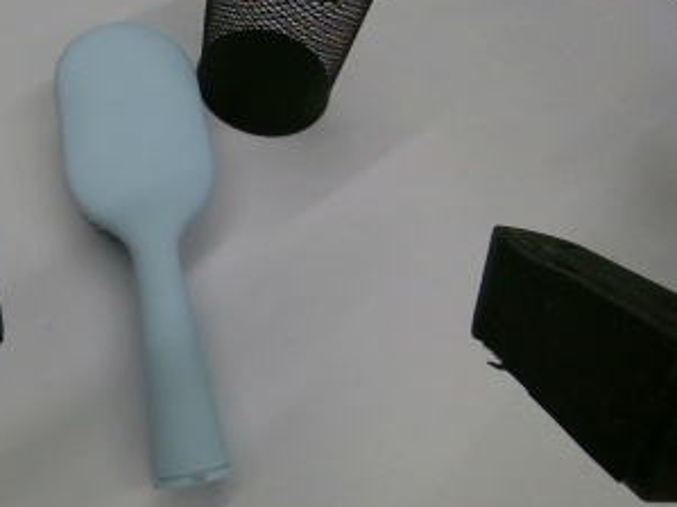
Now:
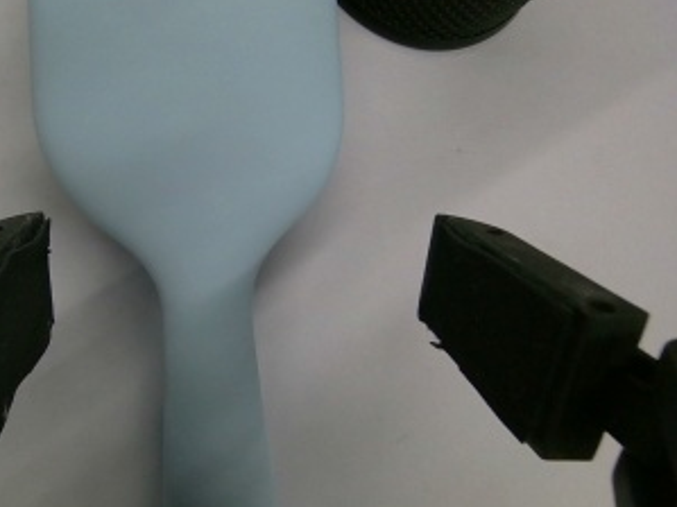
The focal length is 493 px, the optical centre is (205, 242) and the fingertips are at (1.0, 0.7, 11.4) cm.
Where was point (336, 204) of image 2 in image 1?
[226, 222]
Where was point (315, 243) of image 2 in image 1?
[218, 241]
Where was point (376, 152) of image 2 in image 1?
[248, 192]
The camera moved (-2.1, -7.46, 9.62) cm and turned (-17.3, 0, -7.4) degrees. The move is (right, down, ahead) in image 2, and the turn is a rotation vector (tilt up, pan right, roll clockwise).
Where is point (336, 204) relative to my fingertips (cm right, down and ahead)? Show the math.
In image 1: (226, 222)
Lens distortion: small
Without the rotation = (226, 222) rotated by (17.3, 0, 7.4) degrees = (240, 70)
Parallax in y = 70 - 204 = -134 px
Pixels from centre = 70 - 242 = -172 px
Depth = (focal length * move down - pixels from centre * move ahead) / parallax = (493 * (-7.46) - (-172) * 9.62) / (-134) = (-3677.78 - (-1654.64)) / (-134) = -2023.14 / (-134) = 15.1 cm
Right of the camera = (x - centre x) * depth / focal length = (336 - 205) * 15.1 / 493 = 4.0 cm
Down from the camera = (y - centre y) * depth / focal length = (204 - 242) * 15.1 / 493 = -1.2 cm
Offset = (right, down, depth) - fingertips = (4.0, -1.2, 15.1) - (1.0, 0.7, 11.4) = (3.0, -1.9, 3.7) cm
Between the fingers? no
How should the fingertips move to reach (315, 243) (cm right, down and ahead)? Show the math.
In image 1: (218, 241)
Lens distortion: small
Without the rotation = (218, 241) rotated by (17.3, 0, 7.4) degrees = (229, 90)
Parallax in y = 90 - 243 = -153 px
Pixels from centre = 90 - 242 = -152 px
Depth = (focal length * move down - pixels from centre * move ahead) / parallax = (493 * (-7.46) - (-152) * 9.62) / (-153) = (-3677.78 - (-1462.24)) / (-153) = -2215.54 / (-153) = 14.5 cm
Right of the camera = (x - centre x) * depth / focal length = (315 - 205) * 14.5 / 493 = 3.2 cm
Down from the camera = (y - centre y) * depth / focal length = (243 - 242) * 14.5 / 493 = 0.0 cm
Offset = (right, down, depth) - fingertips = (3.2, 0.0, 14.5) - (1.0, 0.7, 11.4) = (2.2, -0.7, 3.1) cm
Between the fingers? no
